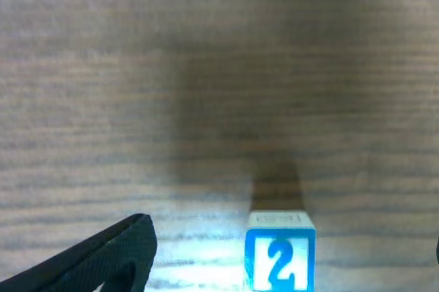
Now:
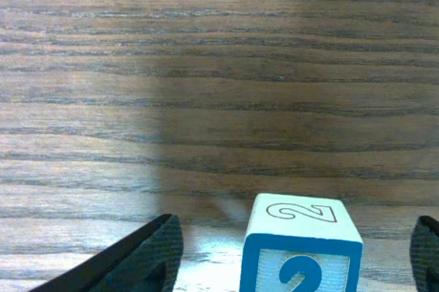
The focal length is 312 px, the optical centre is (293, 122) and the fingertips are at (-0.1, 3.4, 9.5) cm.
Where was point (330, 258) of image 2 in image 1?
[297, 239]
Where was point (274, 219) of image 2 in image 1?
[263, 223]
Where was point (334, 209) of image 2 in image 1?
[300, 215]
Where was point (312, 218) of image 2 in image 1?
[285, 221]
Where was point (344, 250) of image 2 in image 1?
[305, 234]
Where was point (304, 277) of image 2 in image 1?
[282, 252]
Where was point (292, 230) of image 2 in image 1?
[274, 226]
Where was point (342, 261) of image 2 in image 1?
[304, 241]
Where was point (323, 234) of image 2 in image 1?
[292, 227]
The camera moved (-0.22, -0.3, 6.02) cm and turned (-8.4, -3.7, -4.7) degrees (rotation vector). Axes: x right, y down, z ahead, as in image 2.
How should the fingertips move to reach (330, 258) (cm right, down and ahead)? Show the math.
Match in image 1: (297, 239)
Lens distortion: small
Corrected for the turn = (297, 239) rotated by (8.4, 3.7, 4.7) degrees = (309, 190)
Disparity in y = 190 - 258 = -68 px
Pixels from centre = 190 - 122 = 68 px
Depth = (focal length * move down - pixels from centre * move ahead) / disparity = (312 * (-0.3) - 68 * 6.02) / (-68) = (-93.6 - 409.36) / (-68) = -502.96 / (-68) = 7.4 cm
Right of the camera = (x - centre x) * depth / focal length = (330 - 293) * 7.4 / 312 = 0.9 cm
Down from the camera = (y - centre y) * depth / focal length = (258 - 122) * 7.4 / 312 = 3.2 cm
Offset = (right, down, depth) - fingertips = (0.9, 3.2, 7.4) - (-0.1, 3.4, 9.5) = (1.0, -0.2, -2.1) cm
Between the fingers? maybe
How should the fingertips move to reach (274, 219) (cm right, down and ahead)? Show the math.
Match in image 1: (263, 223)
Lens distortion: small
Corrected for the turn = (263, 223) rotated by (8.4, 3.7, 4.7) degrees = (278, 172)
Disparity in y = 172 - 219 = -47 px
Pixels from centre = 172 - 122 = 50 px
Depth = (focal length * move down - pixels from centre * move ahead) / disparity = (312 * (-0.3) - 50 * 6.02) / (-47) = (-93.6 - 301) / (-47) = -394.6 / (-47) = 8.4 cm
Right of the camera = (x - centre x) * depth / focal length = (274 - 293) * 8.4 / 312 = -0.5 cm
Down from the camera = (y - centre y) * depth / focal length = (219 - 122) * 8.4 / 312 = 2.6 cm
Offset = (right, down, depth) - fingertips = (-0.5, 2.6, 8.4) - (-0.1, 3.4, 9.5) = (-0.4, -0.8, -1.1) cm
Between the fingers? maybe
